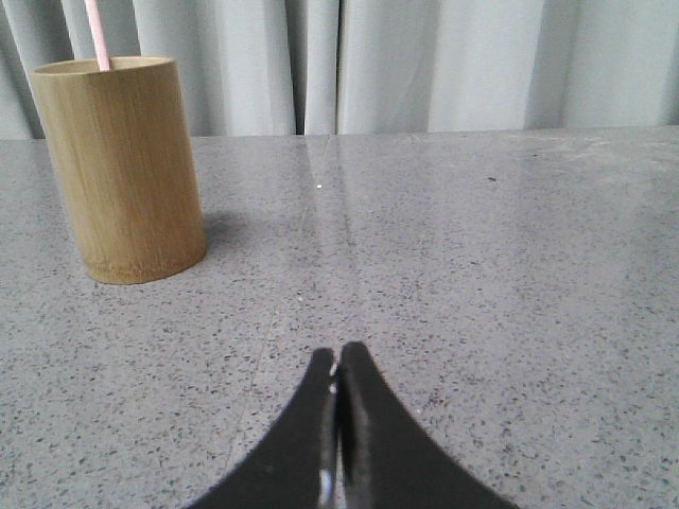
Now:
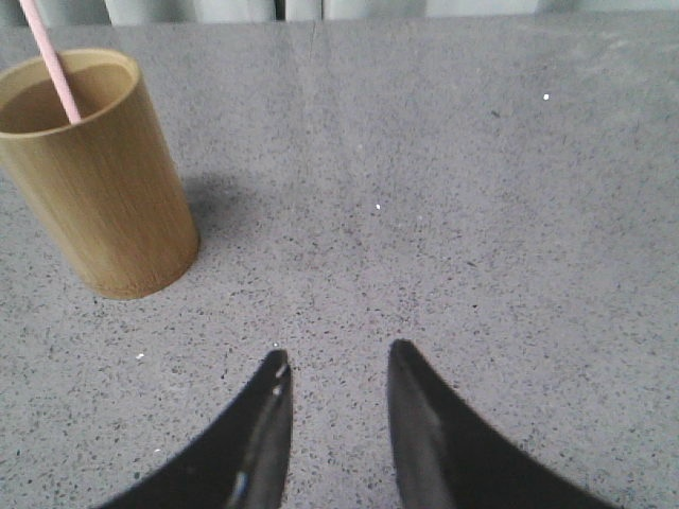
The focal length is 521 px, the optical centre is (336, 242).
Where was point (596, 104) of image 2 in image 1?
[585, 173]
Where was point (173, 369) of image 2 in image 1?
[164, 329]
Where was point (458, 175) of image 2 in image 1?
[459, 212]
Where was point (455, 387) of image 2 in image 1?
[462, 343]
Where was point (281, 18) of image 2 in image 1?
[300, 133]
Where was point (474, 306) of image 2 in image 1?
[479, 289]
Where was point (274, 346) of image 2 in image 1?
[271, 315]
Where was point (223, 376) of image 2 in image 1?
[215, 334]
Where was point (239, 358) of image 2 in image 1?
[234, 322]
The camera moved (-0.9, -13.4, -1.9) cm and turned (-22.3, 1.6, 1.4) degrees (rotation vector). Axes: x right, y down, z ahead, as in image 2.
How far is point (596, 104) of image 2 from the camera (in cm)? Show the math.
Match in image 1: (585, 173)
Lens distortion: small
Without the rotation = (585, 173) rotated by (22.3, -1.6, -1.4) degrees = (597, -61)
Parallax in y = -61 - 104 = -165 px
Pixels from centre = -61 - 242 = -303 px
Depth = (focal length * move down - pixels from centre * move ahead) / parallax = (521 * (-13.4) - (-303) * (-1.9)) / (-165) = (-6981.4 - 575.7) / (-165) = -7557.1 / (-165) = 45.8 cm
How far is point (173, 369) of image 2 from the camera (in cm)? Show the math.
Match in image 1: (164, 329)
Lens distortion: small
Without the rotation = (164, 329) rotated by (22.3, -1.6, -1.4) degrees = (145, 128)
Parallax in y = 128 - 369 = -241 px
Pixels from centre = 128 - 242 = -114 px
Depth = (focal length * move down - pixels from centre * move ahead) / parallax = (521 * (-13.4) - (-114) * (-1.9)) / (-241) = (-6981.4 - 216.6) / (-241) = -7198 / (-241) = 29.9 cm
